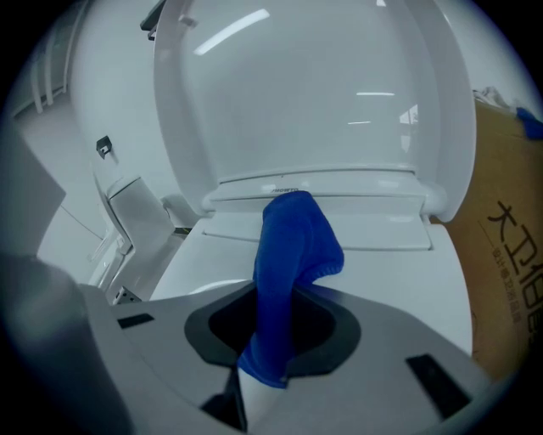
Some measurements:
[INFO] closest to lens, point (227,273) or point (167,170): Point (227,273)
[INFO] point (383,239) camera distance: 10.5 cm
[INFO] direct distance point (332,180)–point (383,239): 8.5 cm
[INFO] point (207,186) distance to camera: 21.9 cm
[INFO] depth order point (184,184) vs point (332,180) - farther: Point (184,184)
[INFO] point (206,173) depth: 21.2 cm
